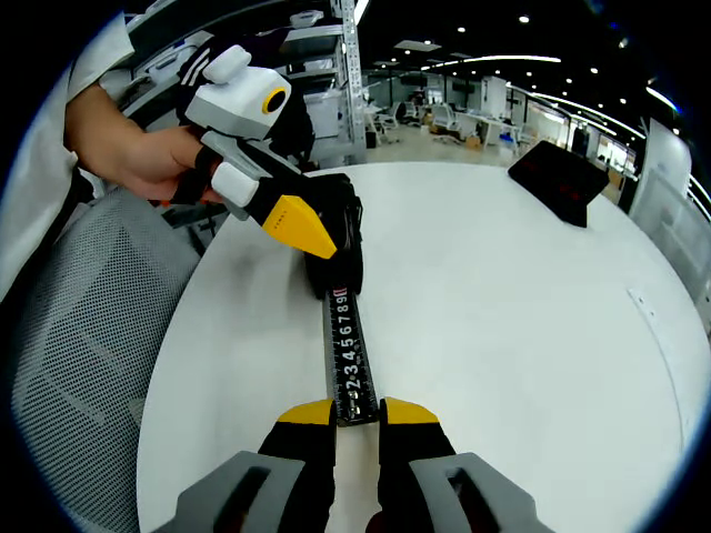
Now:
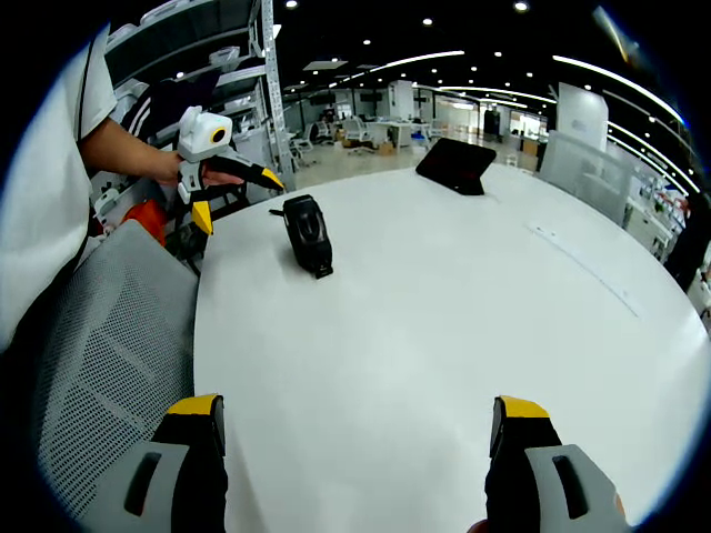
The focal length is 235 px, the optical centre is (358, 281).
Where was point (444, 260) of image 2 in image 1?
[531, 331]
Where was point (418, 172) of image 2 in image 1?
[511, 176]
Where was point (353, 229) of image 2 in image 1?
[412, 235]
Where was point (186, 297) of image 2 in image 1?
[177, 279]
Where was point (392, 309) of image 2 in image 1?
hidden
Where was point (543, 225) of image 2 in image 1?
[643, 295]
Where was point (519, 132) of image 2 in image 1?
[605, 159]
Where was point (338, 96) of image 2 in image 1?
[430, 80]
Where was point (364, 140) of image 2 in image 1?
[452, 129]
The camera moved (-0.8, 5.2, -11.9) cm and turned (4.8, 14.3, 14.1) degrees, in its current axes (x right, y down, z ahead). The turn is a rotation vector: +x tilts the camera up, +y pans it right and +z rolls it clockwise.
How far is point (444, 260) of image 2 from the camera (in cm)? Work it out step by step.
In image 1: (531, 331)
Lens distortion: too large to triangulate
Depth ≈ 29.8 cm
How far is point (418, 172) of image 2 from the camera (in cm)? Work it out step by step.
In image 1: (511, 176)
Lens distortion: too large to triangulate
Depth ≈ 61.5 cm
